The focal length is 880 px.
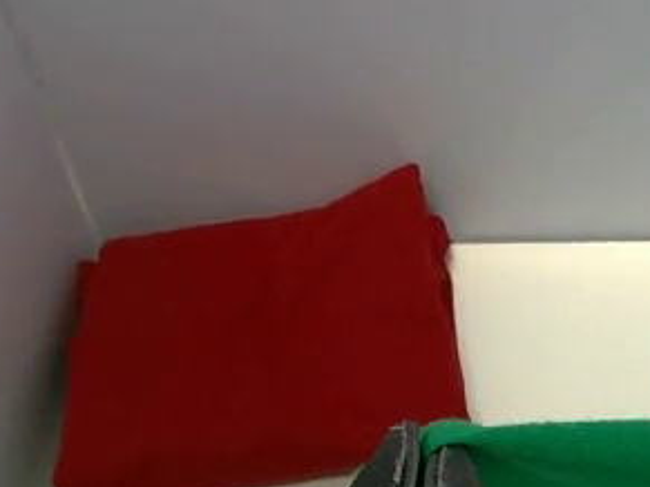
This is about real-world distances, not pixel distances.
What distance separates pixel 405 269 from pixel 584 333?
0.120m

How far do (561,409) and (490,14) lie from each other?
0.230 m

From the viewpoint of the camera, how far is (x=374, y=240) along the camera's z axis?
1.812ft

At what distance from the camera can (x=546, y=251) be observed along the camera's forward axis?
0.595 m

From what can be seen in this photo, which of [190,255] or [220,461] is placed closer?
[220,461]

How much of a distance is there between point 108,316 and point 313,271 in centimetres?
12.7

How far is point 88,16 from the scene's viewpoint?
21.46 inches

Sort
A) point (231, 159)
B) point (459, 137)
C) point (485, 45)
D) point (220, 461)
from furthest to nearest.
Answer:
point (231, 159)
point (459, 137)
point (485, 45)
point (220, 461)

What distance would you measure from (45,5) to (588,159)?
336 millimetres

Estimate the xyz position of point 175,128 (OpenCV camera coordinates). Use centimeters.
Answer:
(-9.2, -7.1, 58.6)

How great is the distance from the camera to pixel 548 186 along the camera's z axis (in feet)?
1.884

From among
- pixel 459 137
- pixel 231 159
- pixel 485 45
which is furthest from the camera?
pixel 231 159

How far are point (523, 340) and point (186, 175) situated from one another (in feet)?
0.819

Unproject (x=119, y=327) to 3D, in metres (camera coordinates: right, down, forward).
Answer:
(-0.122, 0.052, 0.548)

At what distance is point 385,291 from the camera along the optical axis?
1.725 ft

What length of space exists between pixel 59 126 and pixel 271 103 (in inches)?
5.47

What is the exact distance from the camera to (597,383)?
1.648 feet

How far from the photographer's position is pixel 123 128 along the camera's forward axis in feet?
1.943

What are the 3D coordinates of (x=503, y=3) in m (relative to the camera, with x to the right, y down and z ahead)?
(0.101, -0.134, 0.499)

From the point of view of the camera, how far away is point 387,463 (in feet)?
0.395

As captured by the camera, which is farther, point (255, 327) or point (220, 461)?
point (255, 327)

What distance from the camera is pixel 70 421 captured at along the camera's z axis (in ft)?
1.636
